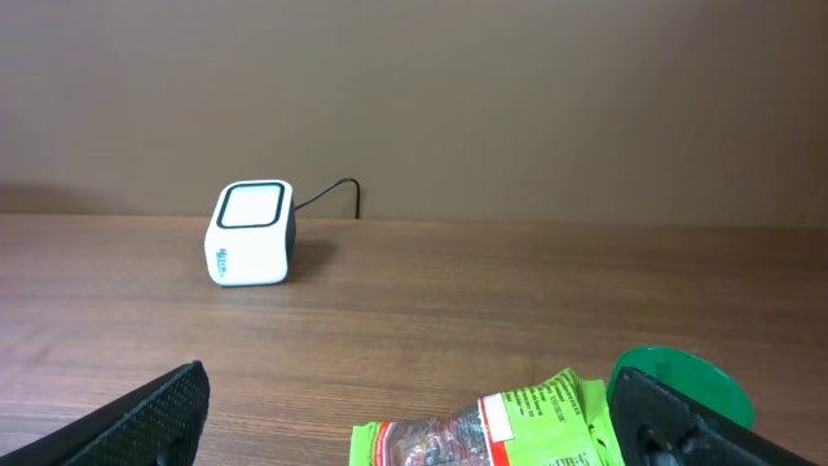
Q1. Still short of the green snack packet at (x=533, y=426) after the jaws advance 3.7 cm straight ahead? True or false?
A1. true

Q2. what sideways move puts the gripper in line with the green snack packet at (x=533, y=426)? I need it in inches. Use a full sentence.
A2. The sideways correction needed to align the end effector with the green snack packet at (x=533, y=426) is 2.7 in to the right.

